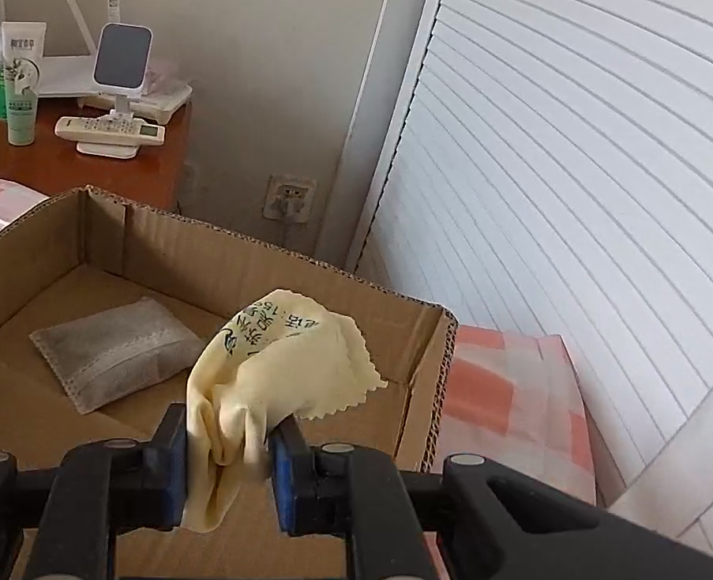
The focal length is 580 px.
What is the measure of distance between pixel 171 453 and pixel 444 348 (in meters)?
0.23

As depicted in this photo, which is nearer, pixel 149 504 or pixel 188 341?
pixel 149 504

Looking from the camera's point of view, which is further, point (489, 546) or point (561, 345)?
point (561, 345)

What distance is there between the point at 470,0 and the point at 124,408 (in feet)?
2.24

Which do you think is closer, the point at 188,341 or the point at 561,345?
the point at 188,341

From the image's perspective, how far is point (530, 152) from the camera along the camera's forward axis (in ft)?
1.90

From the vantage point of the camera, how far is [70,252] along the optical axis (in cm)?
36.1

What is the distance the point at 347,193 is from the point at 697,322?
77.2 cm

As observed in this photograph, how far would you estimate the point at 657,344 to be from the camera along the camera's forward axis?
385 mm

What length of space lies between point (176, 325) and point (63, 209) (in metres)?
0.11

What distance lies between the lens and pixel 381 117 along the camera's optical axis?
971 mm

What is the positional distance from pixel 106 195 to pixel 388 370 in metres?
0.21

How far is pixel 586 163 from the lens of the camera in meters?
0.49

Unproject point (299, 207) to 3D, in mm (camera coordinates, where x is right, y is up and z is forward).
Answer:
(-103, 151, 1071)

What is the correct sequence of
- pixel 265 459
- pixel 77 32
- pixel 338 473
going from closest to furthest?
pixel 338 473
pixel 265 459
pixel 77 32

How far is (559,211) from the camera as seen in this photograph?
52.4 centimetres

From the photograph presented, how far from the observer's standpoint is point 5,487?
0.07m

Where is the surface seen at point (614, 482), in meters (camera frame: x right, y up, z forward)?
(0.201, -0.141, 0.398)

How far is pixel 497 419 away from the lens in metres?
0.39

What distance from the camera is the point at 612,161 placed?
17.76 inches

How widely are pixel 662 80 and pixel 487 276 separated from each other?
0.30 m

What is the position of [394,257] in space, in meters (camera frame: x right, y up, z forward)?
(0.060, 0.051, 0.920)

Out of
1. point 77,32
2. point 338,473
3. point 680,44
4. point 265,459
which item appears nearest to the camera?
point 338,473
